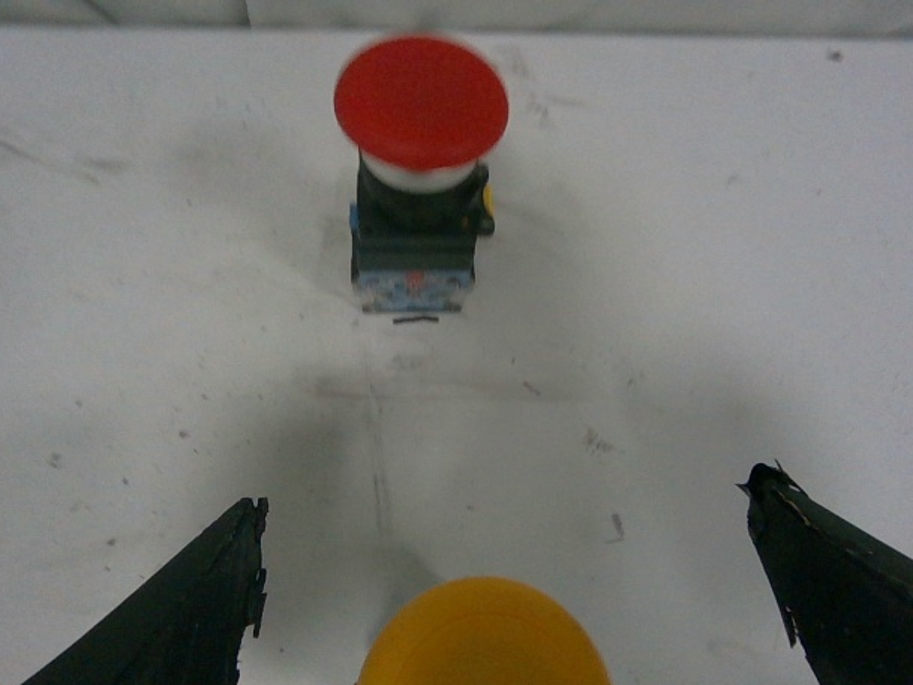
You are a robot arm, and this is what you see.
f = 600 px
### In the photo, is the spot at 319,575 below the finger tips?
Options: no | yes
yes

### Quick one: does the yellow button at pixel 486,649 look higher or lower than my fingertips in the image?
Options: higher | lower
lower

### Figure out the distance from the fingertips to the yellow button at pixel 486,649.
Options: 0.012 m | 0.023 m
0.023 m

